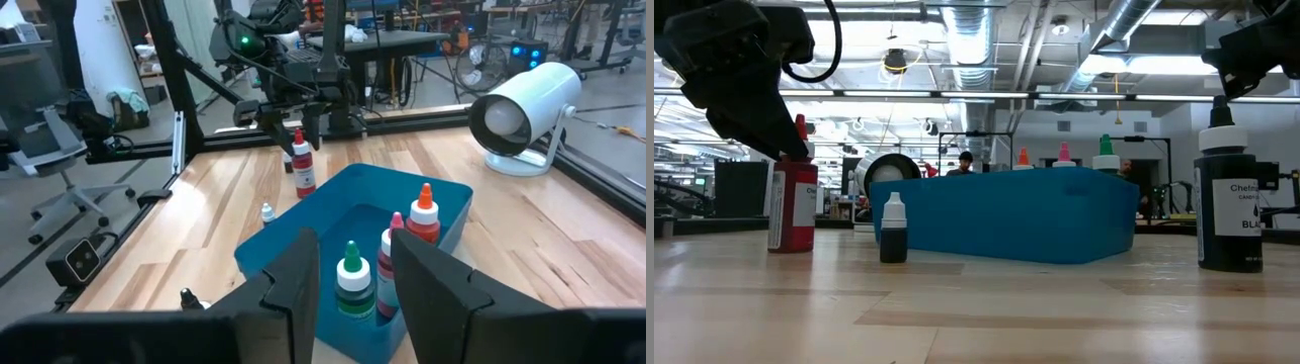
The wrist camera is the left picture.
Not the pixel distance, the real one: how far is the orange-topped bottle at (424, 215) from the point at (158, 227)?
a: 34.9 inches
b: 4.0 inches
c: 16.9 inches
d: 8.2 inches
c: 16.9 inches
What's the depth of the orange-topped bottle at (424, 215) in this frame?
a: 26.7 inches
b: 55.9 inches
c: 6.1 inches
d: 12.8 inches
d: 12.8 inches
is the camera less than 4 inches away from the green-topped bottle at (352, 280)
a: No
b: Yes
a: No
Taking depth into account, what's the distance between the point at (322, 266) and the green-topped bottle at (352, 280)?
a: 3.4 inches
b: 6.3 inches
b: 6.3 inches
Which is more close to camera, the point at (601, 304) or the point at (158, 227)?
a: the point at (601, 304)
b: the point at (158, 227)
a: the point at (601, 304)
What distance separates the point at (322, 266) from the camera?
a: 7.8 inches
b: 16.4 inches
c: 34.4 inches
b: 16.4 inches
